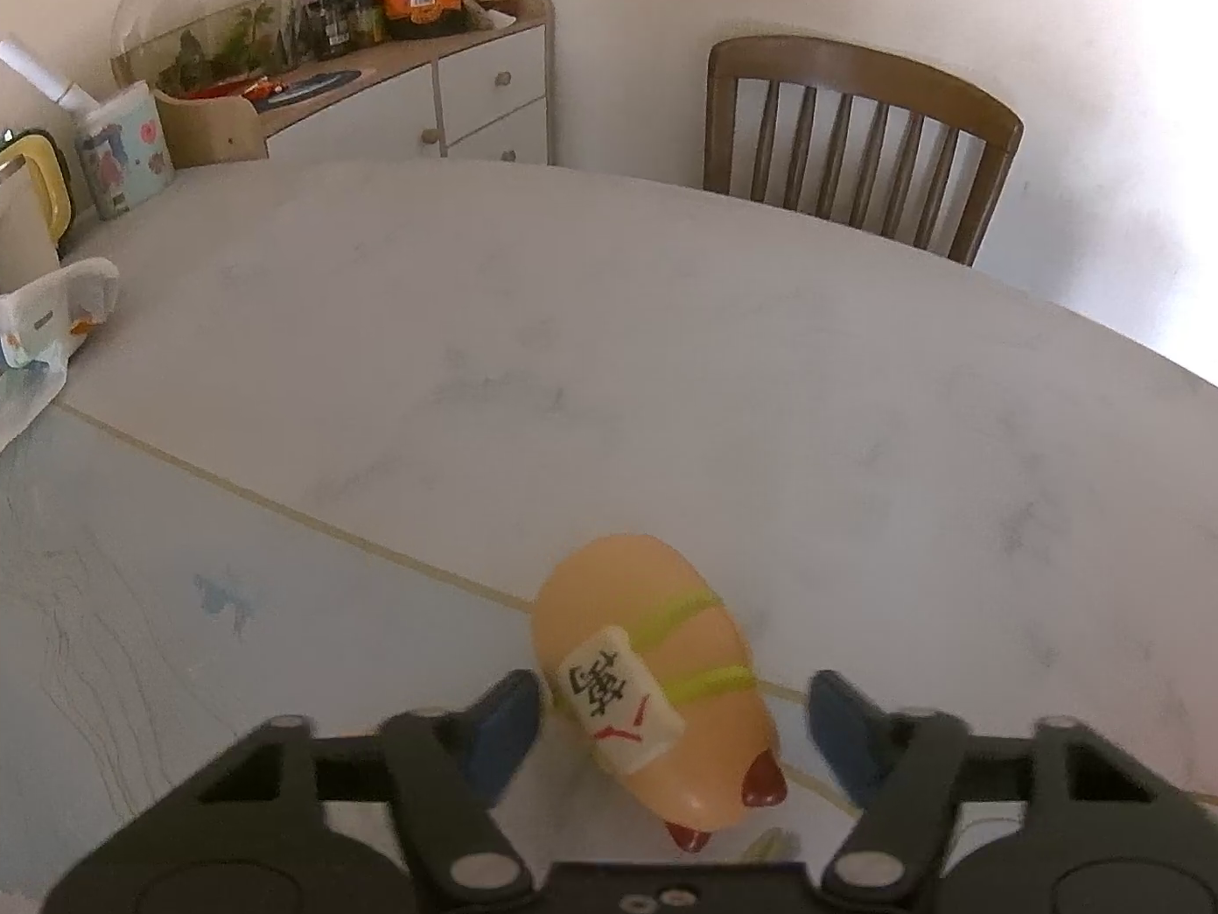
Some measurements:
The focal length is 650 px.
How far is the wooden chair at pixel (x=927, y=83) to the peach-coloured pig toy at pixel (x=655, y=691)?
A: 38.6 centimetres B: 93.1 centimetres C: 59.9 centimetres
B

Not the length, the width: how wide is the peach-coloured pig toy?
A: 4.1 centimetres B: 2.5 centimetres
A

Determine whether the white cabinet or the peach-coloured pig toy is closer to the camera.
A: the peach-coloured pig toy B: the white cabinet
A

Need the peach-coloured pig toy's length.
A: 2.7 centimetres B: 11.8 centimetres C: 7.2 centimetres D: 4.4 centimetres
C

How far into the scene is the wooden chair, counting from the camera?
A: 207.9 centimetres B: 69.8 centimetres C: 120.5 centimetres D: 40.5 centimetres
B

